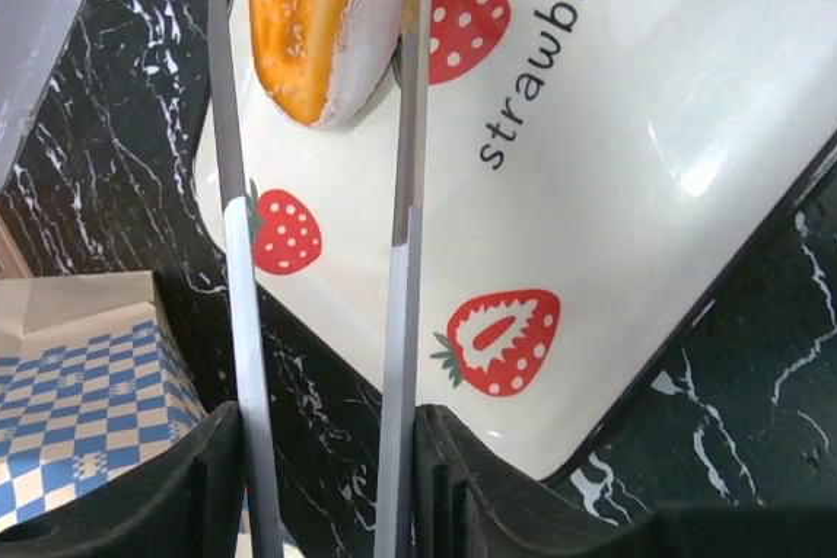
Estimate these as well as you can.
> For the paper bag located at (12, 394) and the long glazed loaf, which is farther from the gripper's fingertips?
paper bag
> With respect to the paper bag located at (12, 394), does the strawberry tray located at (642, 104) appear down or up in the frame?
up
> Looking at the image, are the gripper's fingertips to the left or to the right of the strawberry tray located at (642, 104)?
left
